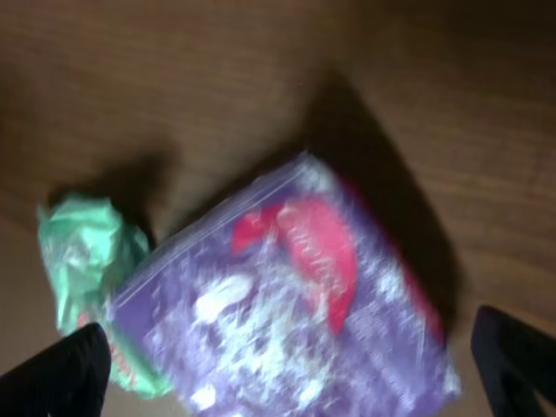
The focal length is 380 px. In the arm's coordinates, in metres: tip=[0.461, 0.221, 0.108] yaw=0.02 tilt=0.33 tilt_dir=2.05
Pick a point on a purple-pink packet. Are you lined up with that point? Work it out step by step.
Purple-pink packet: at (273, 310)
Going straight down, the gripper lands at: (299, 281)
Gap right in the picture ≈ -0.009 m
Gap up in the picture ≈ -0.012 m
Picture right, in the arm's axes = (cos(yaw), sin(yaw)) = (cos(0.02), sin(0.02)) = (1.000, 0.020)
Picture up, in the arm's axes = (-sin(yaw), cos(yaw)) = (-0.020, 1.000)
Move = gap right * picture right + gap up * picture up = -0.009 * (1.000, 0.020) + (-0.012) * (-0.020, 1.000) = (-0.009, -0.012) m
Goal = tip + move = (0.461, 0.221) + (-0.009, -0.012) = (0.452, 0.209) m
Distance to move = sqrt((-0.009)^2 + (-0.012)^2) = 0.015 m
Lined up (within 0.02 m)? 0.015 < 0.02, so yes
